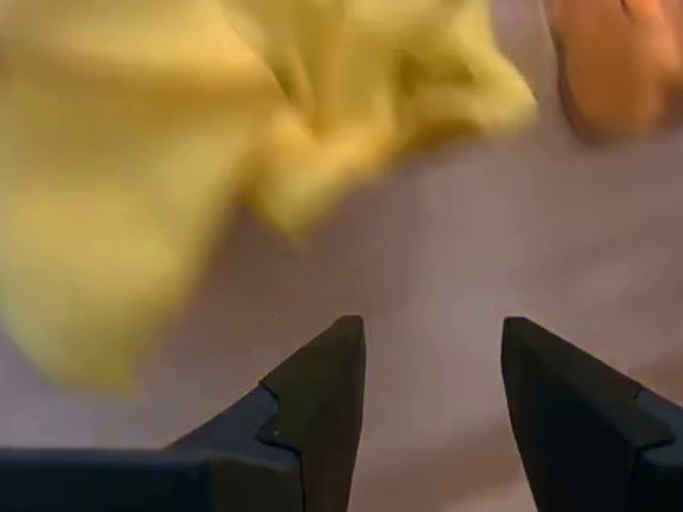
How far off is pixel column 196, row 86 from whoever took this picture? [cm]
=> 16.3
Does pixel column 484, row 270 appear deeper in the image than pixel column 541, row 469? Answer yes or no.
=> Yes.
For this image, determine the depth of pixel column 621, row 276. [cm]
=> 30.5
Distance of pixel column 586, row 22 from the lens? [cm]
=> 26.8
How far apart, point to point, are pixel column 621, row 276 and pixel column 586, row 22? [cm]
=> 14.4
